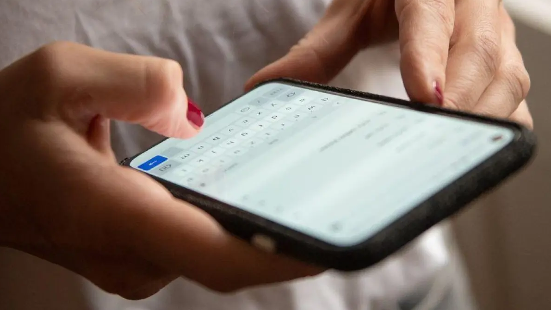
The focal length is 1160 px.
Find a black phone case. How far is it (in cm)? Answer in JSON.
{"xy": [393, 230], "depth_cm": 35.7}
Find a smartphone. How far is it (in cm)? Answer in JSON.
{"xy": [334, 170], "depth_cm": 39.8}
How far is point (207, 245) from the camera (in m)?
0.37
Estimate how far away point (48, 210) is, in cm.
39.0
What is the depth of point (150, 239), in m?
0.37
